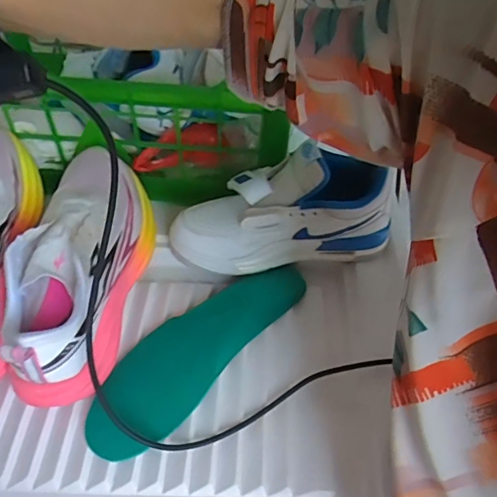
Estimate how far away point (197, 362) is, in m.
0.478
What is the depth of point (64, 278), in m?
0.422
